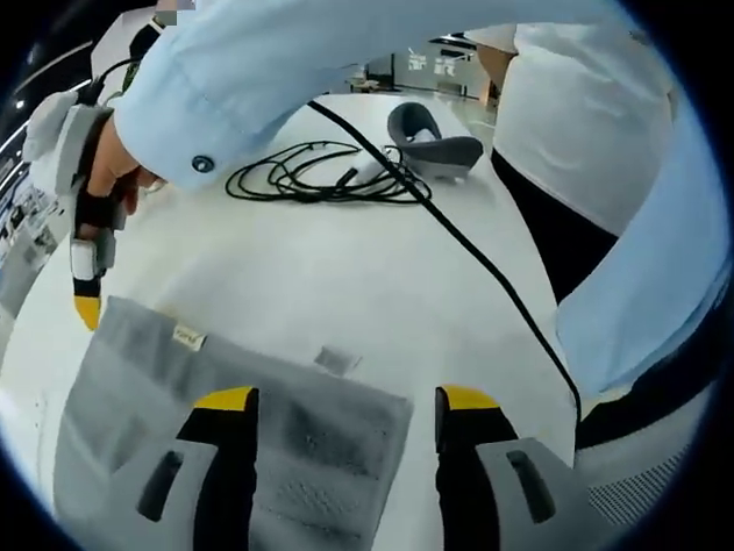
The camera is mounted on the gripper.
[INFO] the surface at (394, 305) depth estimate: 0.197 metres
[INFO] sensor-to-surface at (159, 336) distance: 0.164 metres
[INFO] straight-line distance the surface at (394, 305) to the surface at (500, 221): 0.199 metres
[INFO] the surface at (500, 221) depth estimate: 0.284 metres
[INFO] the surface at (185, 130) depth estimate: 0.094 metres
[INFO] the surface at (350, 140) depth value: 0.462 metres
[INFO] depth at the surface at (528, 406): 0.136 metres
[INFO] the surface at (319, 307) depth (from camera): 0.195 metres
